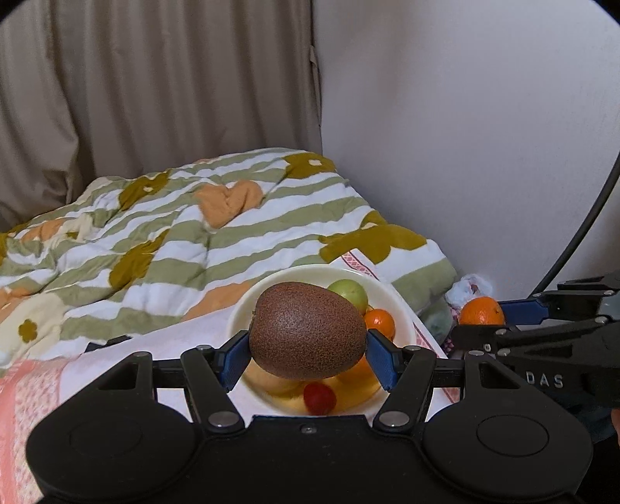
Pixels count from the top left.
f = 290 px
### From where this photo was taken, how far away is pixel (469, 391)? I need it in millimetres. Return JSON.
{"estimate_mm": 69}

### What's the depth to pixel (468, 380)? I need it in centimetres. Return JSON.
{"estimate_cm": 7.6}

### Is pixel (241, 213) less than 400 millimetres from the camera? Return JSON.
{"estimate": false}

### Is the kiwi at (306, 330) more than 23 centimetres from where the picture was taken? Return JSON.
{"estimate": false}

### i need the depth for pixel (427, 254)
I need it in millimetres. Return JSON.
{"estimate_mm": 548}

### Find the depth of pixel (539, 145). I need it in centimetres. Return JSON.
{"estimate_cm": 41.4}

